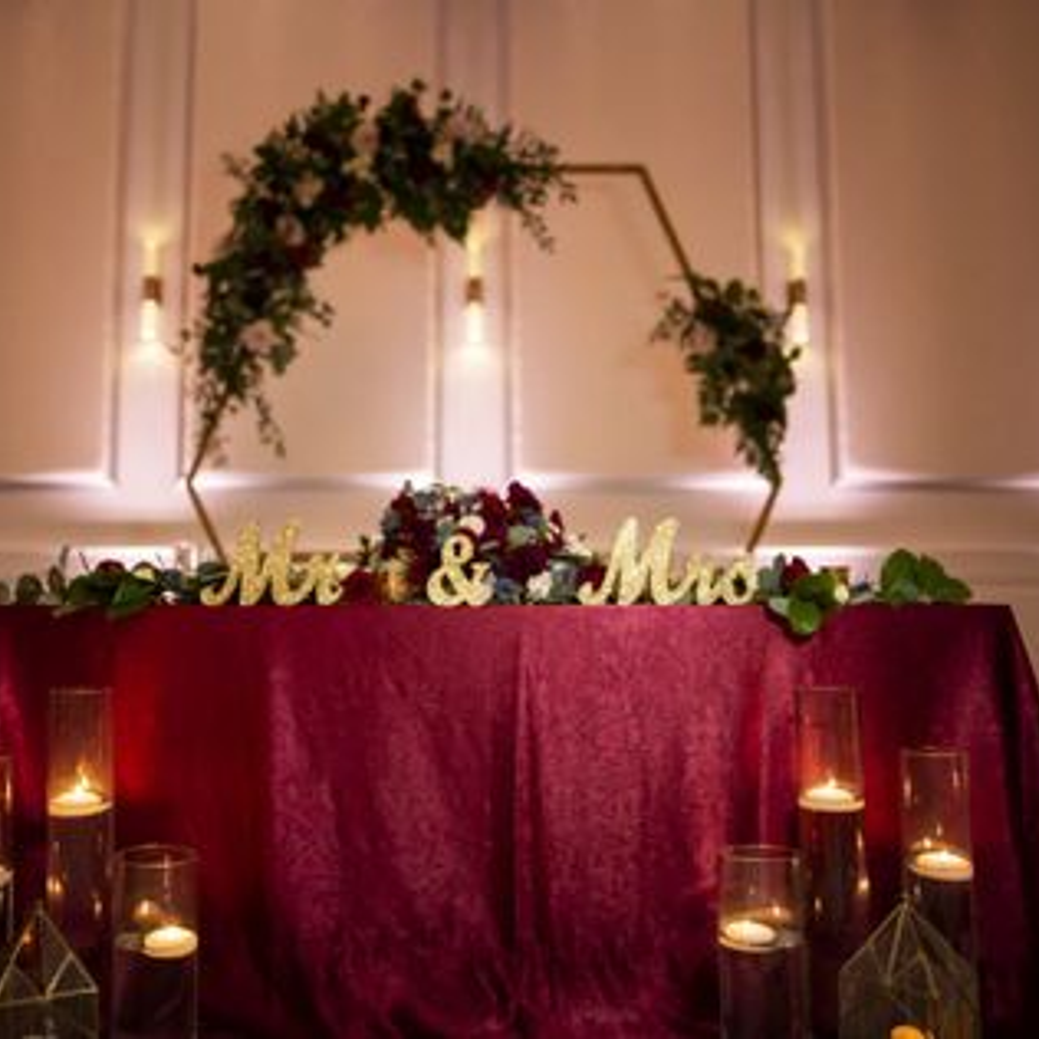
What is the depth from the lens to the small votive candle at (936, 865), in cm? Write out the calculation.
Opposite edges: (909, 863), (973, 870)
True size parallel to the image plane ~ 8.6 cm
Size in pixels = sqrt((973 - 909)**2 + (870 - 863)**2) = 64 px
Focal length ~ 1020 px
Depth = focal length * true size / size in pixels = 1020 * 8.6 / 64 = 137.1 cm
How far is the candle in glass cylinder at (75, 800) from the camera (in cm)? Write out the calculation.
Opposite edges: (47, 805), (112, 805)
True size parallel to the image plane ~ 9.3 cm
Size in pixels = 112 - 47 = 65 px
Depth = focal length * true size / size in pixels = 1020 * 9.3 / 65 = 145.9 cm
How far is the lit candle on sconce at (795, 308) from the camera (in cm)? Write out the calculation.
Opposite edges: (797, 276), (797, 347)
True size parallel to the image plane ~ 28.9 cm
Size in pixels = 347 - 276 = 71 px
Depth = focal length * true size / size in pixels = 1020 * 28.9 / 71 = 415.2 cm
